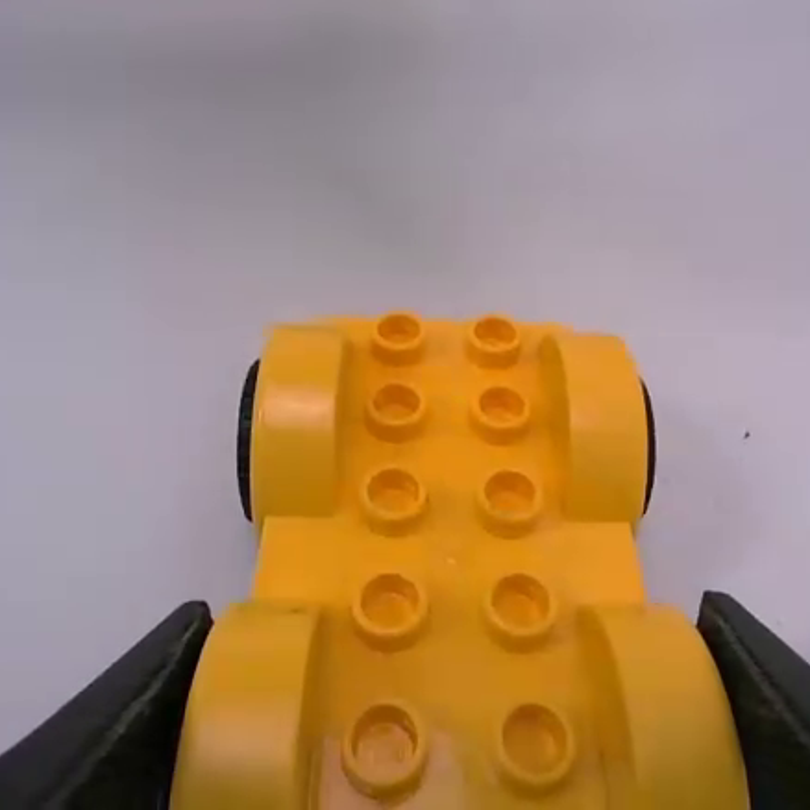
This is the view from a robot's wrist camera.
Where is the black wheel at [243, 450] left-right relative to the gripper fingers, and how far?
left by 3 centimetres
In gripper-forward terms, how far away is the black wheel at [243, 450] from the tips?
2 centimetres
